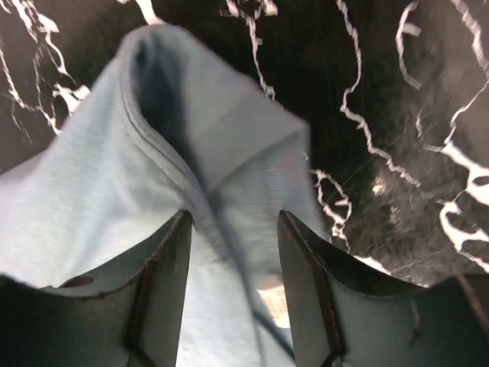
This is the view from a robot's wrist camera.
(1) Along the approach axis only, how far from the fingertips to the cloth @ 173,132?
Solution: The forward distance from the fingertips along the tool axis to the cloth @ 173,132 is 0.028 meters.
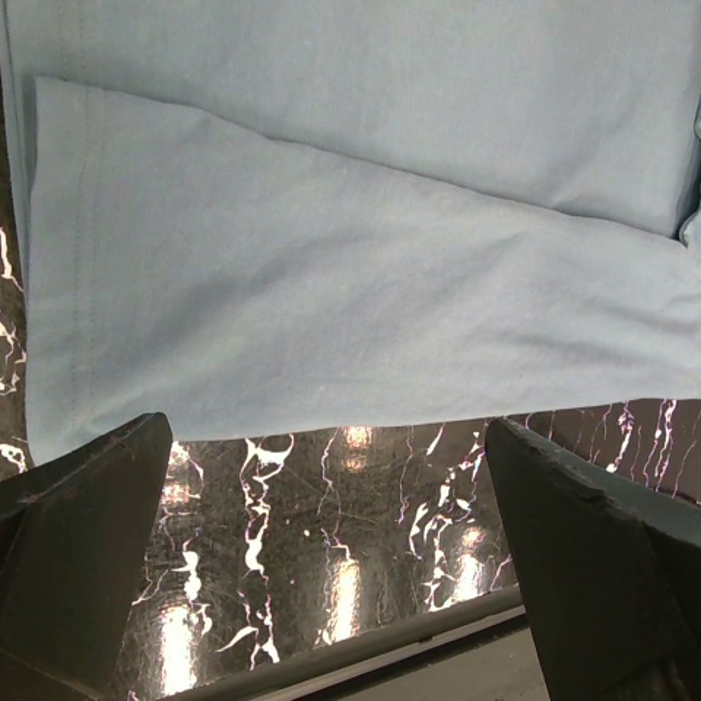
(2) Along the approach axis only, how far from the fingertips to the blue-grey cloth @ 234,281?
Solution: The forward distance from the fingertips along the tool axis to the blue-grey cloth @ 234,281 is 0.106 meters.
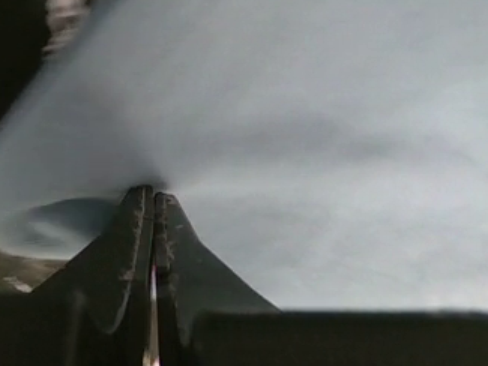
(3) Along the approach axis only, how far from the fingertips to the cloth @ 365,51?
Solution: The forward distance from the fingertips along the tool axis to the cloth @ 365,51 is 0.041 meters.
